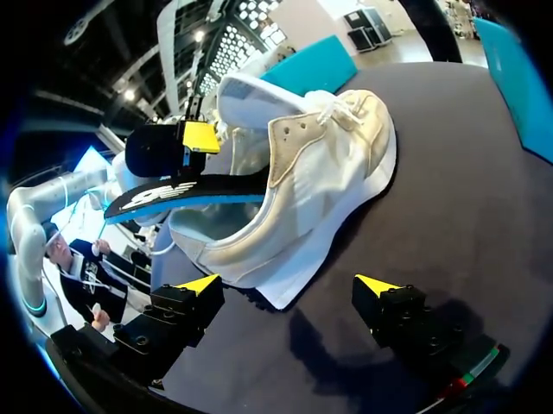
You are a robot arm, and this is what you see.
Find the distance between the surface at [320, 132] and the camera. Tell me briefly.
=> Around 5.0 in.
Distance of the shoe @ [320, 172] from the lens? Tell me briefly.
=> 5.2 in.
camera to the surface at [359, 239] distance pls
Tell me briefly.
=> 6.1 in or so.
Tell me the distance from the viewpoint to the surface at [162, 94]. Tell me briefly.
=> 153.7 in or so.
